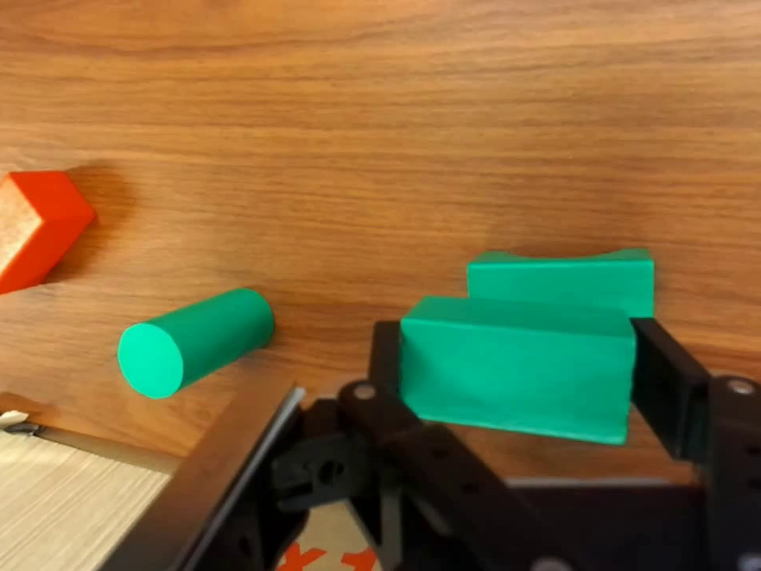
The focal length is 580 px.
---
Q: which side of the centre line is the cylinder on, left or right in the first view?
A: left
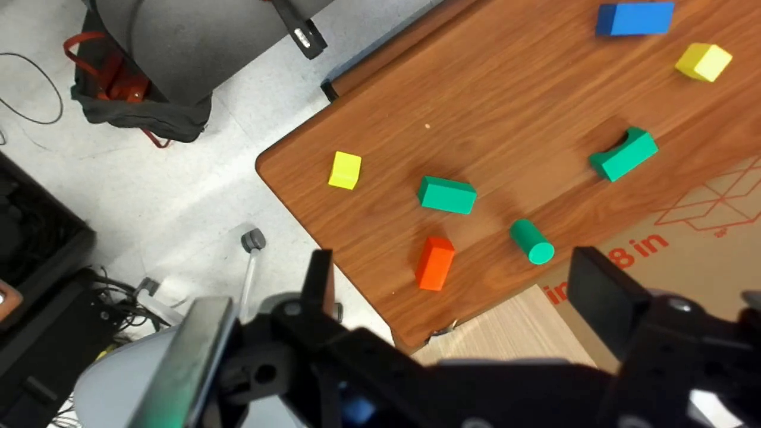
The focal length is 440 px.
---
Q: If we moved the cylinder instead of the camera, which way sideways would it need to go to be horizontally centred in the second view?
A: left
